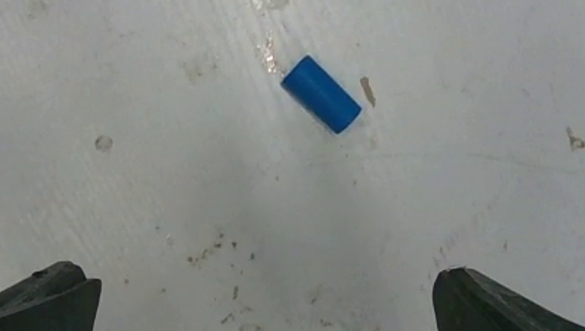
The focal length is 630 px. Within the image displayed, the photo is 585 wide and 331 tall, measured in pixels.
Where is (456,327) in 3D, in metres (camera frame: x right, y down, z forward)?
(0.035, 0.035, 0.134)

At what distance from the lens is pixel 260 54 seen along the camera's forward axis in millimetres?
257

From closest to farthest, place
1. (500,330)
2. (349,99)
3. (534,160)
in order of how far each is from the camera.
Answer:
(500,330) → (349,99) → (534,160)

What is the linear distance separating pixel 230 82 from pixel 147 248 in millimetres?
77

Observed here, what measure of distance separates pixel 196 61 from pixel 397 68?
0.082 metres

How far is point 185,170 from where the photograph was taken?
0.259 metres

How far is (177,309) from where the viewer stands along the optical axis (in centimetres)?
26.5

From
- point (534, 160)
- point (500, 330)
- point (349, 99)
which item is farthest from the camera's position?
point (534, 160)

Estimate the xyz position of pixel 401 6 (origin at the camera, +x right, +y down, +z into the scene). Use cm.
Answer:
(4.4, -6.4, 26.0)

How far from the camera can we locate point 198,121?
257 mm

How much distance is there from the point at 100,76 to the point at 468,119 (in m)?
0.152

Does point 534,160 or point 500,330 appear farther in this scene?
point 534,160

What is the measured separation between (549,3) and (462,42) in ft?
0.130

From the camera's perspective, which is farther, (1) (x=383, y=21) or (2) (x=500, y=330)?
(1) (x=383, y=21)

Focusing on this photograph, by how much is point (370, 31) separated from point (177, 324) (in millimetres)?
147

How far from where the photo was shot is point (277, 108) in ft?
0.853

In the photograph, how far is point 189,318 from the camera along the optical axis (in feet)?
0.872

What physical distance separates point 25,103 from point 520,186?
0.684 ft

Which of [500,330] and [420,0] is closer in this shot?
[500,330]

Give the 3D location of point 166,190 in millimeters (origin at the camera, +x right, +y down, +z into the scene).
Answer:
(-52, 11, 259)

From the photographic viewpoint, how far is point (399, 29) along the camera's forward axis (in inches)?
10.26

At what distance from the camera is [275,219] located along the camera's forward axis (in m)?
0.265

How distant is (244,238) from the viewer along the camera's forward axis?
264mm
